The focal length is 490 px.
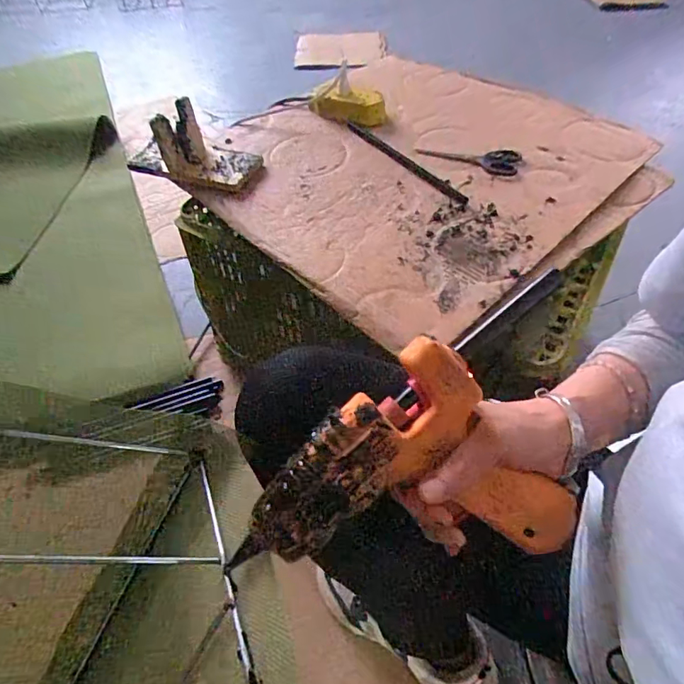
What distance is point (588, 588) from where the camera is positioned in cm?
33.6

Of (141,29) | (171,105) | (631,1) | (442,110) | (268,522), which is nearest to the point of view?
(268,522)

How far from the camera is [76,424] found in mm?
784

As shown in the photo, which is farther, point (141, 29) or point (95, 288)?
point (141, 29)

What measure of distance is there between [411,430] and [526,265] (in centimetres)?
36.8

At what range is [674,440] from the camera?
0.249m

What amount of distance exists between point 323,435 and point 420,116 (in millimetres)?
693

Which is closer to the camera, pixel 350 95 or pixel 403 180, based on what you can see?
pixel 403 180

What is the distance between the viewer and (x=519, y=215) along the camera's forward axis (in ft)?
2.068

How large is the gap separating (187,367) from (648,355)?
75.3 cm

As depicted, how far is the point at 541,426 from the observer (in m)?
0.302

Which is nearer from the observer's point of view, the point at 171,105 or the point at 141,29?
the point at 171,105

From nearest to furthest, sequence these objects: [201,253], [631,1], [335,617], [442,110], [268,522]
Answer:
[268,522] → [335,617] → [201,253] → [442,110] → [631,1]

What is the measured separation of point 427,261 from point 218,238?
311 mm

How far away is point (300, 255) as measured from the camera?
60.3cm

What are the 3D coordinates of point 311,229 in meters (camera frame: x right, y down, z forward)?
(-0.041, -0.149, 0.642)

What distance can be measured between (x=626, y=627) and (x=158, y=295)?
117.0 cm

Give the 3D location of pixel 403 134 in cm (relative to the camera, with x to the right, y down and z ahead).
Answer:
(9.8, -33.0, 77.1)

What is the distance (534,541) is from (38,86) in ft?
6.154

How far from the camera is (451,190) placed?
2.193 ft

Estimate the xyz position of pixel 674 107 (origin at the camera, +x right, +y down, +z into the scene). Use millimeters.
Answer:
(948, -669, 1385)

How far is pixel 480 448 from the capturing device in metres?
0.288

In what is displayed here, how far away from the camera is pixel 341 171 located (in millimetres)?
712
